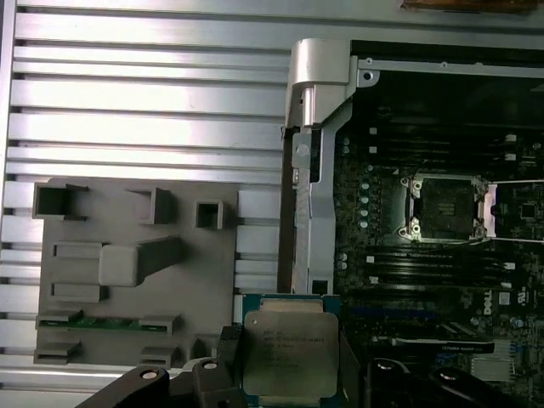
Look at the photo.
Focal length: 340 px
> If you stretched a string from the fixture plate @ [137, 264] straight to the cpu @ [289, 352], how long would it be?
Roughly 14.1 cm
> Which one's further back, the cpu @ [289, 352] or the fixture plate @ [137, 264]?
The fixture plate
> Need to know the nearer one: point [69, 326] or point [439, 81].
Point [439, 81]
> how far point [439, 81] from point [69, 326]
Roughly 41.4 cm
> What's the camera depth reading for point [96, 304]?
Roughly 37.8 cm
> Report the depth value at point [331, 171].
Roughly 23.3 cm
